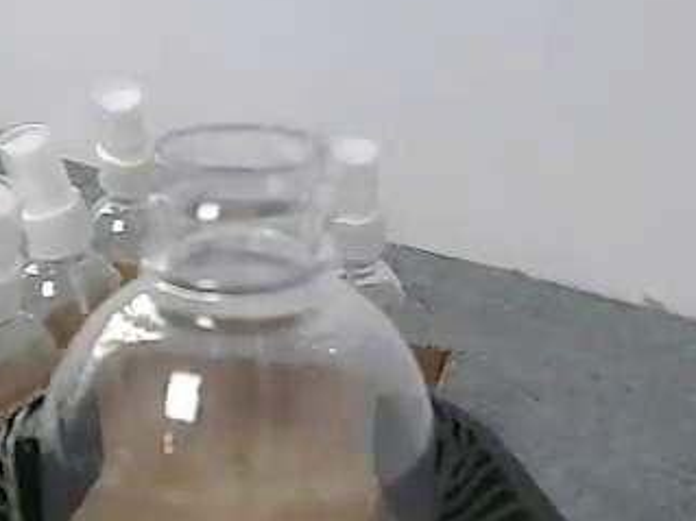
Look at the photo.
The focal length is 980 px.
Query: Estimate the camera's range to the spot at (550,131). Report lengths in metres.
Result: I'd estimate 0.568 metres.
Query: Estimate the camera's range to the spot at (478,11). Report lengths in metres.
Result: I'd estimate 0.548 metres.
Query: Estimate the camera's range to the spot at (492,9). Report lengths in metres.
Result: I'd estimate 0.545 metres.
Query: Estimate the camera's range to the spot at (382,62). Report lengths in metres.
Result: I'd estimate 0.581 metres.
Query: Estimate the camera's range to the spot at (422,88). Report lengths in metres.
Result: I'd estimate 0.580 metres.
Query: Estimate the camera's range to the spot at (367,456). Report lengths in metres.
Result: I'd estimate 0.110 metres.
